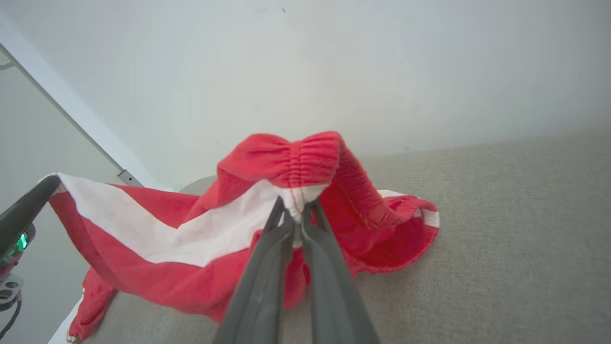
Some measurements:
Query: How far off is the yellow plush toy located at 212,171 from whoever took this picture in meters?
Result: I can't answer that: there isn't a yellow plush toy in the photo.
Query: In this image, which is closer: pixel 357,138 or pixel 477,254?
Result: Pixel 477,254, by the look of it.
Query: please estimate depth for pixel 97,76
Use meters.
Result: 0.696 metres.
